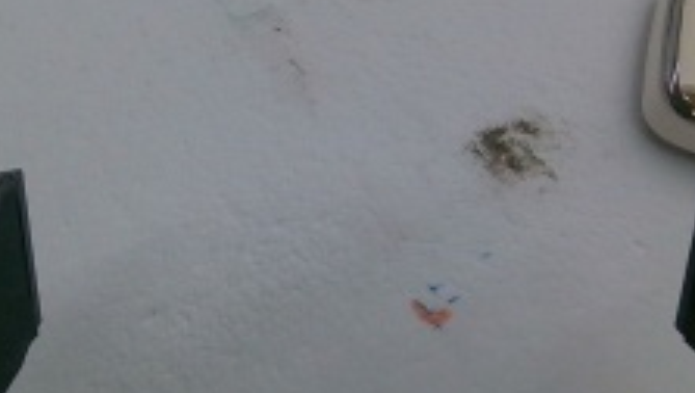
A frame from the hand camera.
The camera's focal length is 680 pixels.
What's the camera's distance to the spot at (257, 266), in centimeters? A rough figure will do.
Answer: About 16 centimeters
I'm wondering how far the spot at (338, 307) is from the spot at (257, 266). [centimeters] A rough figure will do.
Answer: About 2 centimeters
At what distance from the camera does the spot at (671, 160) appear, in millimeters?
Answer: About 192 millimeters
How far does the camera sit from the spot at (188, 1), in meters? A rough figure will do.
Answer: About 0.20 meters
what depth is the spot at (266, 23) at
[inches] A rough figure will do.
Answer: About 8 inches
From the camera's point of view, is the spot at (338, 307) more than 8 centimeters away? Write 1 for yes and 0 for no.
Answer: 1
